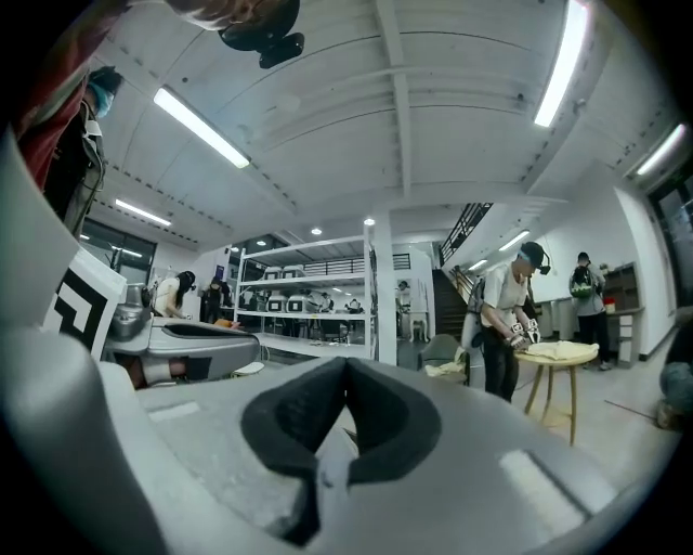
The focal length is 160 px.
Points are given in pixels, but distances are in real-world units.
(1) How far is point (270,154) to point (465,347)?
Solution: 3.08 m
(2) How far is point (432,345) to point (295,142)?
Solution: 2.75 m
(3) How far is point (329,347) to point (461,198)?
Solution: 2.76 m
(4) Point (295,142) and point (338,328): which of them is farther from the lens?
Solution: point (338,328)
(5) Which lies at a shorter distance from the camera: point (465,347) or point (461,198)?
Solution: point (465,347)
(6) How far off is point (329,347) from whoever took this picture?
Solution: 1.88 m
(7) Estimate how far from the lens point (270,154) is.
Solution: 1.61 m
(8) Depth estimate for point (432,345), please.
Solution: 1.59 m
